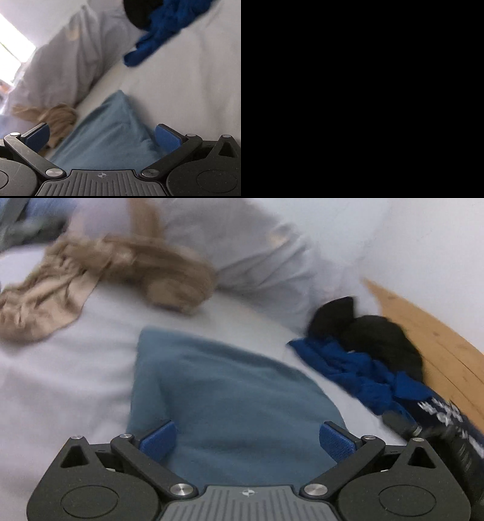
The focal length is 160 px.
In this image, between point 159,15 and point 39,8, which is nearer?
point 159,15

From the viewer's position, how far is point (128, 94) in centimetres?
28.5

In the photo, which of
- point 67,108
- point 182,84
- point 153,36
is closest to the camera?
point 182,84

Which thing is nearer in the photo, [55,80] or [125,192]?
[125,192]

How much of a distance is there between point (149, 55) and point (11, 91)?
2.272 ft

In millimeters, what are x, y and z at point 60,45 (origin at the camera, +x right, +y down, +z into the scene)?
(-258, -231, 659)

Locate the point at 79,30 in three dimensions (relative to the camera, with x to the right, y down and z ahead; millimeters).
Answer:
(-172, -291, 649)

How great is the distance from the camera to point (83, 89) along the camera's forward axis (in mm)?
635

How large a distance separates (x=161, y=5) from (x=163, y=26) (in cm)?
20.1

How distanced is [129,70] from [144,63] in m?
0.068

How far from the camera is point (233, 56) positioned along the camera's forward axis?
4.80 inches

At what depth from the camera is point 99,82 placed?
631 mm

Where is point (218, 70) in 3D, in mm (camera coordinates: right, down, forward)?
(92, -23, 132)

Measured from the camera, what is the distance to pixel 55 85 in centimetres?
62.9

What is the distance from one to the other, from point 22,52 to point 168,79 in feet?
4.531

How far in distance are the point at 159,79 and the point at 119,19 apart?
1.507 ft

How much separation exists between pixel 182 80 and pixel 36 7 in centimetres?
134.6

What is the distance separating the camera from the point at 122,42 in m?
0.612

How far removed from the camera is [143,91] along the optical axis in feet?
0.795

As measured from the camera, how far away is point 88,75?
0.638m

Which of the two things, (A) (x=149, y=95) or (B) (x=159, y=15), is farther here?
(B) (x=159, y=15)

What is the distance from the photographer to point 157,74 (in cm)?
24.4

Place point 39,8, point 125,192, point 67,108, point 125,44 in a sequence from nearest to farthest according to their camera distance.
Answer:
point 125,192
point 67,108
point 125,44
point 39,8
